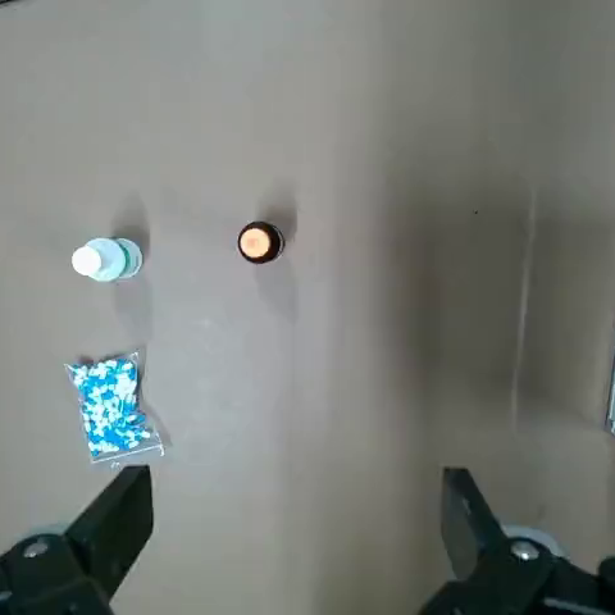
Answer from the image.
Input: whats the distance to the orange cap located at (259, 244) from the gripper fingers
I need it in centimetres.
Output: Around 36.5 cm.
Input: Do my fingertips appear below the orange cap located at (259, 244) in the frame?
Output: Yes.
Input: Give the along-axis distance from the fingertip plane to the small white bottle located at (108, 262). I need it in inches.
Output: Around 14.3 in.
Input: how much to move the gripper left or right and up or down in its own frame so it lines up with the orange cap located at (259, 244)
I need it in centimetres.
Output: Left by 6.4 cm, then up by 7.7 cm.
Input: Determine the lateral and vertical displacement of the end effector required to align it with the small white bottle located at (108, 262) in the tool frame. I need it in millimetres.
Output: Left by 223 mm, then up by 59 mm.
